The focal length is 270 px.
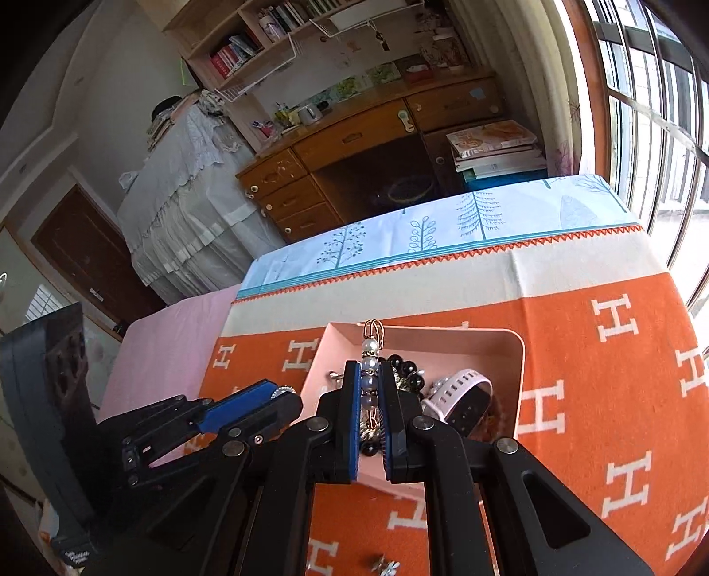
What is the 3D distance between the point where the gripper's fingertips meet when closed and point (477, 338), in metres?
0.111

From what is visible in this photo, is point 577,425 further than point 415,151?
No

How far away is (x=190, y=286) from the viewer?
64.66 inches

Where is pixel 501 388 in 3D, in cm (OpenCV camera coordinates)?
(10.9, 6.7, 19.2)

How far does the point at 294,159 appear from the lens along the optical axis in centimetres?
100.6

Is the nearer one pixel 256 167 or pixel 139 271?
pixel 256 167

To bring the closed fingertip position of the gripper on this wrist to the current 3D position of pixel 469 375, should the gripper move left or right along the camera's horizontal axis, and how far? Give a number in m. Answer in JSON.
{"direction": "right", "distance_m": 0.066}

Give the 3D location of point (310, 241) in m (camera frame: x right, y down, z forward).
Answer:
(-0.102, -0.115, 0.481)

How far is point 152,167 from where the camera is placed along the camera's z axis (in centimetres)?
116.3

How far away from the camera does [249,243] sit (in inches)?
52.13

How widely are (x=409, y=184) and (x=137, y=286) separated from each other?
8.206 ft

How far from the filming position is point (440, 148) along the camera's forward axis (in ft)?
2.875

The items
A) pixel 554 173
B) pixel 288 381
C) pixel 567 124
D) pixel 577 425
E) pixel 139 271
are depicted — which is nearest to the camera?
pixel 577 425

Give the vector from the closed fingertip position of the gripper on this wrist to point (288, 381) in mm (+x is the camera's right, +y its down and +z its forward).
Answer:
(-95, 56, 181)

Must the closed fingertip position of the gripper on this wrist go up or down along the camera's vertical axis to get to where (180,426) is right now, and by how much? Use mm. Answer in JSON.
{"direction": "down", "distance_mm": 36}

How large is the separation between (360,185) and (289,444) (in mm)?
1440

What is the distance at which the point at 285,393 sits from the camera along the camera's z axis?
0.151 meters

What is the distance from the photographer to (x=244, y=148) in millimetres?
1204

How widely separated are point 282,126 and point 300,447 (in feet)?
5.300

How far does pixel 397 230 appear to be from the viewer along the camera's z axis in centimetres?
38.2

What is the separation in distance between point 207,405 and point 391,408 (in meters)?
0.121

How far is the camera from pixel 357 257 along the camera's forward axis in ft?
1.271

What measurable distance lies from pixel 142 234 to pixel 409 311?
216.9 centimetres

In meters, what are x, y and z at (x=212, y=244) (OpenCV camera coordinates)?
(-0.882, -0.342, 1.349)

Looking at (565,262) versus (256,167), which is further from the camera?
(256,167)

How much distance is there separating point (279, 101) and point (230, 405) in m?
1.664

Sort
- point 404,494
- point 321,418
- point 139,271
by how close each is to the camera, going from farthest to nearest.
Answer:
point 139,271, point 404,494, point 321,418
